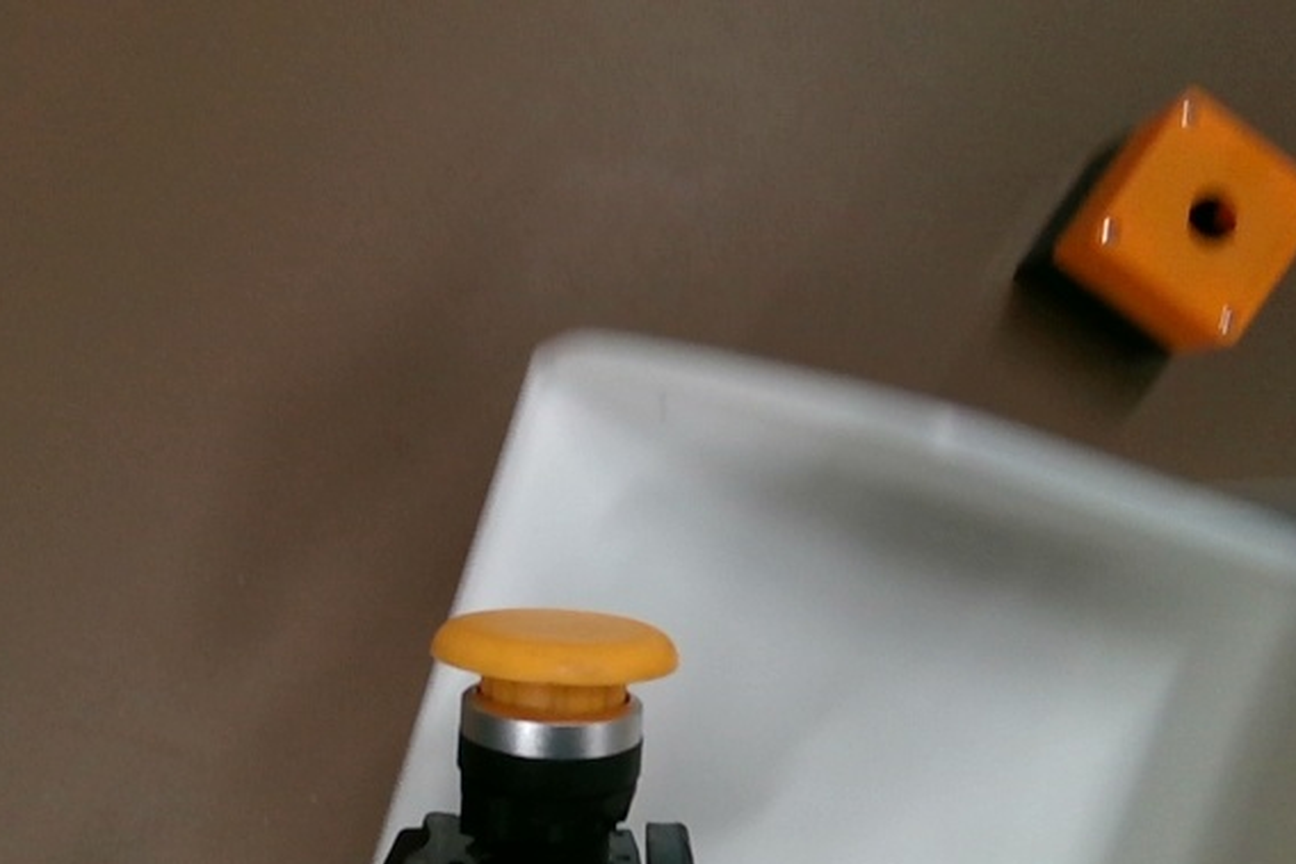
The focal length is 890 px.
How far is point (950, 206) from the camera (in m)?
0.415
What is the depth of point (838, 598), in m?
0.206
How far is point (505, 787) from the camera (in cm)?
13.0
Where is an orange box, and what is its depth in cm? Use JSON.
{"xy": [1199, 215], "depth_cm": 36.6}
